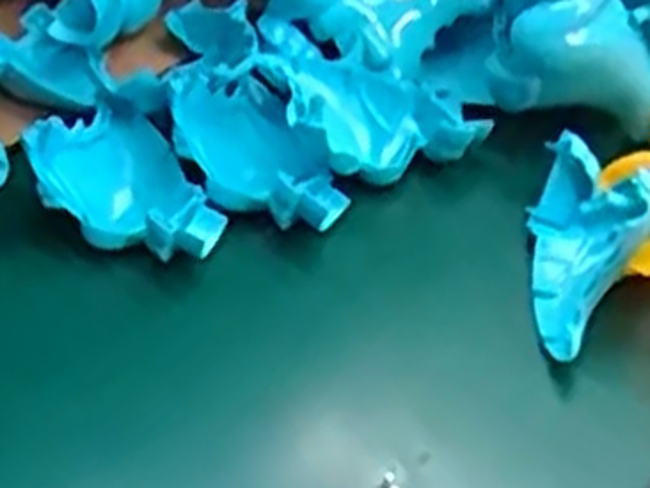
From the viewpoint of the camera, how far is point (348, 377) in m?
0.494

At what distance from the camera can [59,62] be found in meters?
0.475

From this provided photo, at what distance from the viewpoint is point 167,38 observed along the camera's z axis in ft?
1.591

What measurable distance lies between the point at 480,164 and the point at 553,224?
0.150ft

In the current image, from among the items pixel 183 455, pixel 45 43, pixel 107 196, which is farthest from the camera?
pixel 183 455

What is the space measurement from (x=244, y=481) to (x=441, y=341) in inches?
4.38

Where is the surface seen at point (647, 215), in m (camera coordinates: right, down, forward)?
(0.090, -0.008, 0.359)

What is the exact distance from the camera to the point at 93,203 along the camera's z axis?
1.358 feet

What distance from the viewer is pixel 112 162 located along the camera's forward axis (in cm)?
42.8

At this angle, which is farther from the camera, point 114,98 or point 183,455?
point 183,455

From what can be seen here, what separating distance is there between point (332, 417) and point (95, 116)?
0.162 meters

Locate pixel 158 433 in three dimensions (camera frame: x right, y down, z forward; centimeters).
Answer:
(-6.7, 7.7, 51.3)

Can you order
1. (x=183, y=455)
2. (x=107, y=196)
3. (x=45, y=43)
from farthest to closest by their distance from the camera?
(x=183, y=455), (x=45, y=43), (x=107, y=196)

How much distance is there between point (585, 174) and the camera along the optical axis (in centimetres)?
40.5

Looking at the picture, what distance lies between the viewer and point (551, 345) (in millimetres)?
377

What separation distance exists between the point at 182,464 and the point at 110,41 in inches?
6.92

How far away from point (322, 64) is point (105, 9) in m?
0.078

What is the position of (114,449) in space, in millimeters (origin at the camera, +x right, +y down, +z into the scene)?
(-86, 84, 514)

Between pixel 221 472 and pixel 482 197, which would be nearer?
pixel 482 197

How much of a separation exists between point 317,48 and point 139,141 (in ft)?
0.240

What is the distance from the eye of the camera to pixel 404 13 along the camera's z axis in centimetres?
46.1

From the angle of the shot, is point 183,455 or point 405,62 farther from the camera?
point 183,455

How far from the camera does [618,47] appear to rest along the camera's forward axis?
1.375 feet
